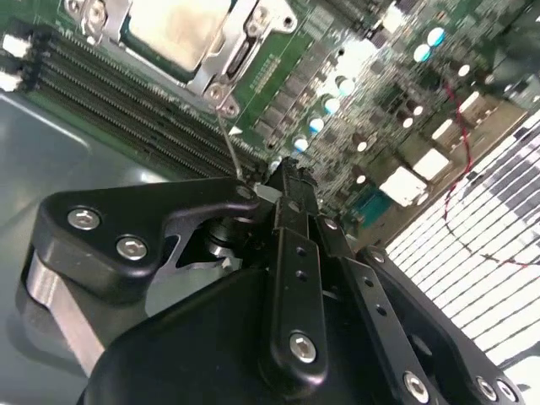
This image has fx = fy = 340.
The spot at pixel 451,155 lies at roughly 7.3 inches from the camera.
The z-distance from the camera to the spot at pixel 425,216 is 7.3 inches.
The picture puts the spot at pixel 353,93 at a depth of 7.5 inches.
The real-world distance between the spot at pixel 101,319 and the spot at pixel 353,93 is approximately 6.7 inches.
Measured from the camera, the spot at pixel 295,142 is 7.8 inches away.
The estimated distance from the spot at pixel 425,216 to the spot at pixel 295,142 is 3.3 inches.
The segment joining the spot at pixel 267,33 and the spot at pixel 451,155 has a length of 4.8 inches.
